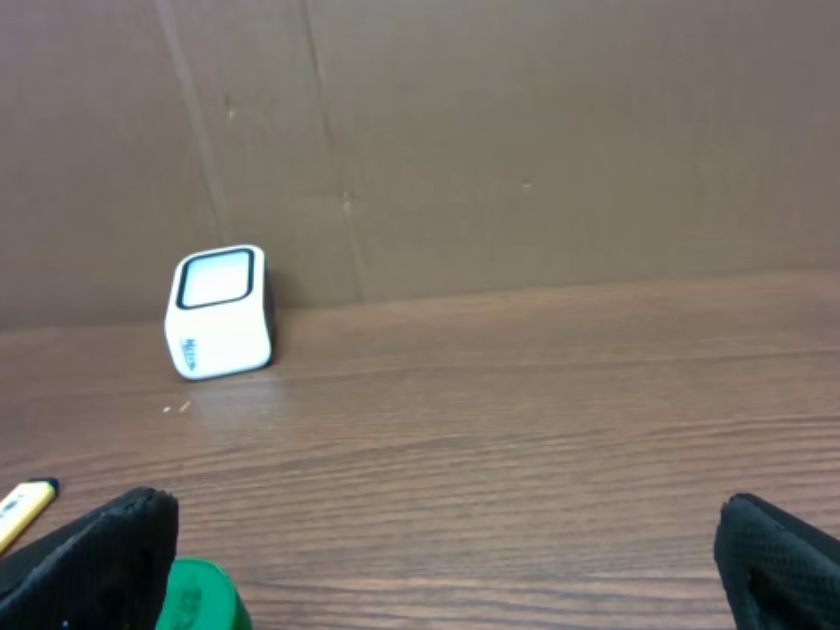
<question>Work out how far left or right the green-lidded jar is from the claw. Report lengths in centimeters. Round it. Write numbers in words.</question>
<answer>nine centimetres to the left</answer>
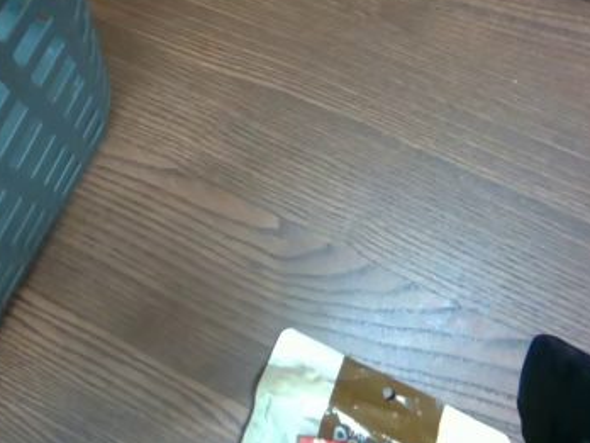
<question>Work out how far left or right the brown snack bag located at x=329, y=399 is from the claw. Report lengths in centimeters. Round it. Write numbers in words.</question>
<answer>seven centimetres to the right</answer>
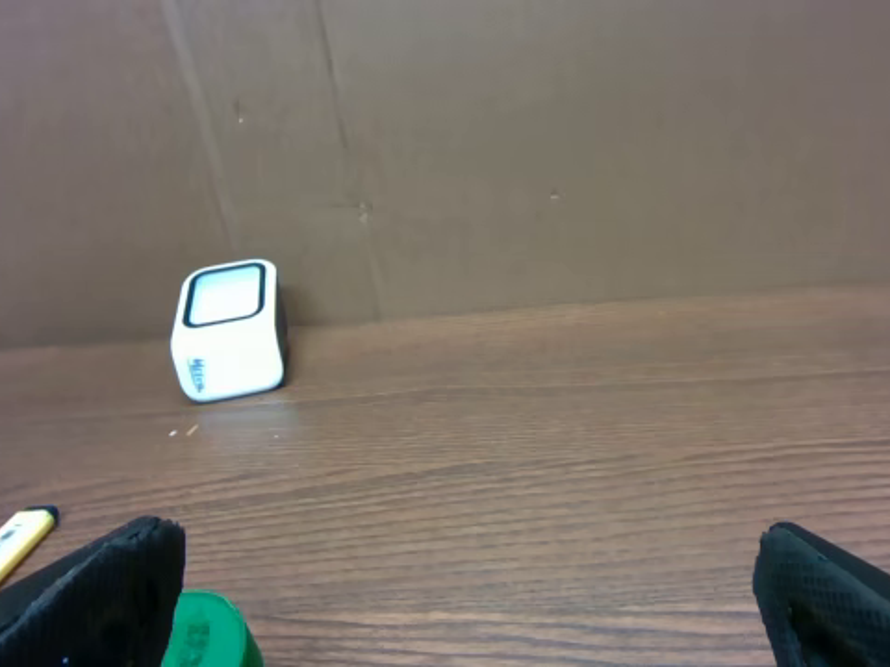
<question>Work out how far left or right the green-lidded jar is from the claw. Report lengths in centimeters. Round it. Write numbers in words.</question>
<answer>nine centimetres to the left</answer>
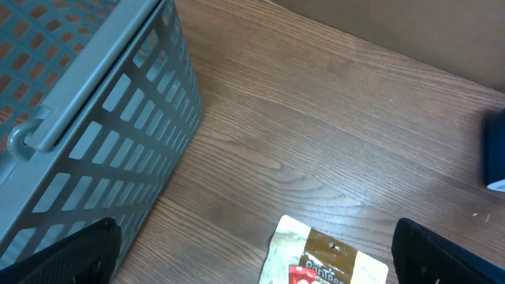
<question>Work out how far left or right the brown snack pouch is from the claw. Report lengths in centimeters. Round it. Write numbers in words.</question>
<answer>seven centimetres to the right</answer>
